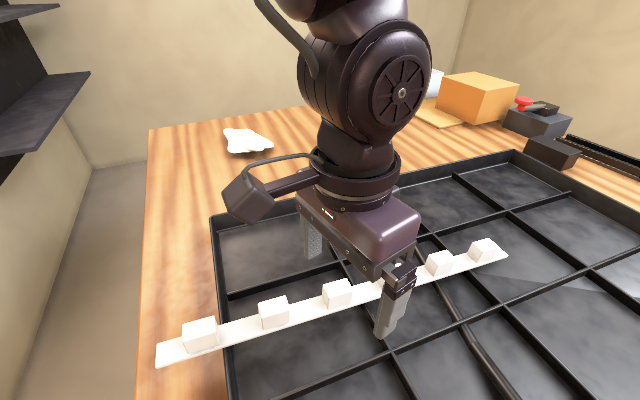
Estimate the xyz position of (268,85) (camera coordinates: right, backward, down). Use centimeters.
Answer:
(-42.0, -234.0, -93.3)

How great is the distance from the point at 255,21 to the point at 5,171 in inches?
66.57

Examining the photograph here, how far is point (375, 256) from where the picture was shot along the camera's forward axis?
0.202 meters

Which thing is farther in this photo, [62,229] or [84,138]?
[84,138]

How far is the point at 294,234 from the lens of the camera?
537 millimetres

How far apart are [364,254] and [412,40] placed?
0.139 meters

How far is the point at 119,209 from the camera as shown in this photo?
5.835ft

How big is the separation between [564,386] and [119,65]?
2.473 metres

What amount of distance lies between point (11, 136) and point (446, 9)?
314.0 centimetres

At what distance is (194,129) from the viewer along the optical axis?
3.058 feet

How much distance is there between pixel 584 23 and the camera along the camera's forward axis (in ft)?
6.470

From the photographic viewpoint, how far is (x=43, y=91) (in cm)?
134.1

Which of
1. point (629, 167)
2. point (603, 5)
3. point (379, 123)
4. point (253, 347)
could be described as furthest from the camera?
point (603, 5)

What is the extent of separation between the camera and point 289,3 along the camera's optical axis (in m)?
0.136

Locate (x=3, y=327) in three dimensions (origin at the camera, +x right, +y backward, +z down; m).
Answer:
(-1.112, -1.009, 0.448)

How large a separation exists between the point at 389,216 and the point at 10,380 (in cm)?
147.6

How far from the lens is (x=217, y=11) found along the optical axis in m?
1.932

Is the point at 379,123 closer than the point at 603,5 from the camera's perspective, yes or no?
Yes

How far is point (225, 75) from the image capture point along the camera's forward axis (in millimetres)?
2168

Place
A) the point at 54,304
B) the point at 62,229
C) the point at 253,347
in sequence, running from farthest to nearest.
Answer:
the point at 62,229 → the point at 54,304 → the point at 253,347

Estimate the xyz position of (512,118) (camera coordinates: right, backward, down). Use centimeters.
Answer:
(60.3, -90.1, -25.5)

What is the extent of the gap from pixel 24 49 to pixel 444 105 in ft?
6.485

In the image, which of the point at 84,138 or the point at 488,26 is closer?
the point at 84,138
